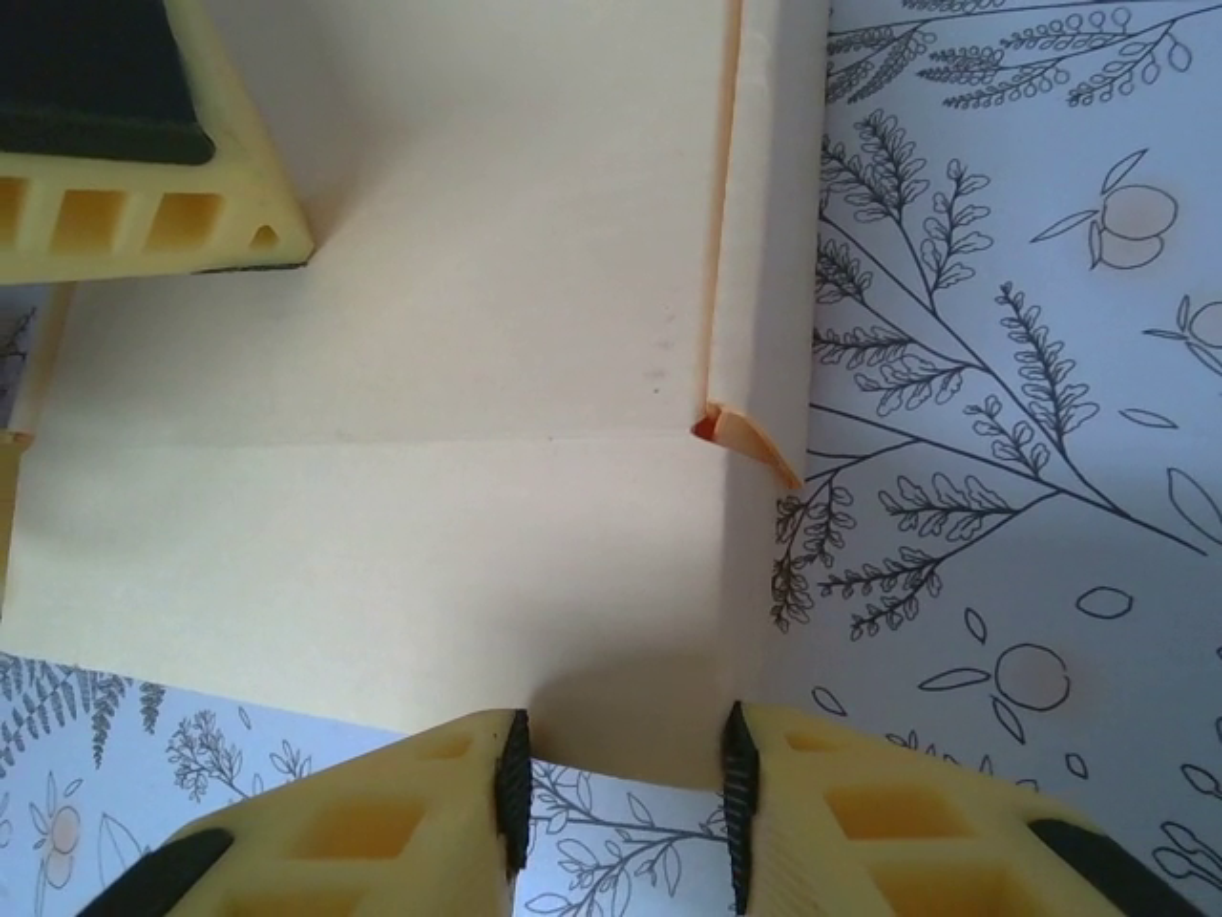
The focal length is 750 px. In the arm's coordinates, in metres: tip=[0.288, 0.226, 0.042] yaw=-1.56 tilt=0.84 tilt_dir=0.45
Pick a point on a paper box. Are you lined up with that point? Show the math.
Paper box: at (409, 463)
Spot straight below the gripper: (626, 742)
Offset right in the image ≈ -0.030 m
Offset up in the image ≈ 0.039 m
Image right, in the arm's axes = (cos(yaw), sin(yaw)) = (cos(-1.56), sin(-1.56)) = (0.011, -1.000)
Image up, in the arm's axes = (-sin(yaw), cos(yaw)) = (1.000, 0.011)
Move = offset right · image right + offset up · image up = -0.030 · (0.011, -1.000) + 0.039 · (1.000, 0.011) = (0.039, 0.030) m
New position = tip + move = (0.288, 0.226) + (0.039, 0.030) = (0.327, 0.256) m
Length of the move = √(0.039² + 0.030²) = 0.049 m
Lined up (within 0.02 m)? 0.049 ≥ 0.02, so no
